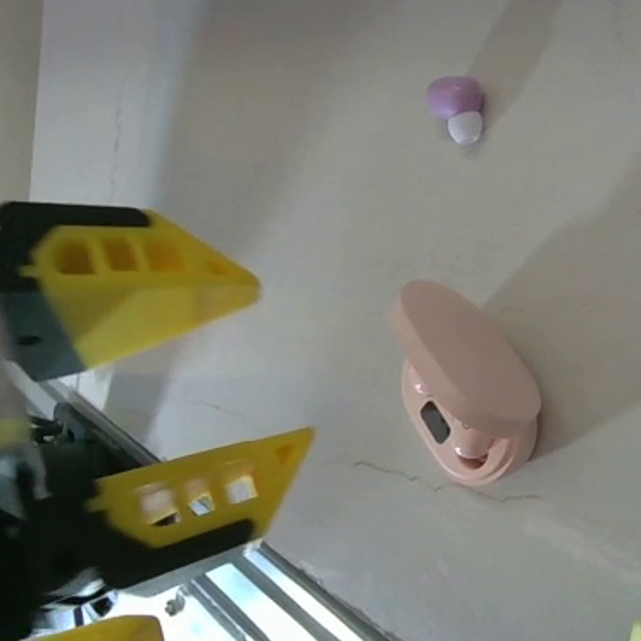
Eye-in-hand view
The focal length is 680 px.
[request] Is the purple earbud wider than what fits between fingers that open to 37 mm? Yes or no?
[reply] No.
[request] Tell me which way the purple earbud should move sideways to be centred in the frame.
[reply] Left.
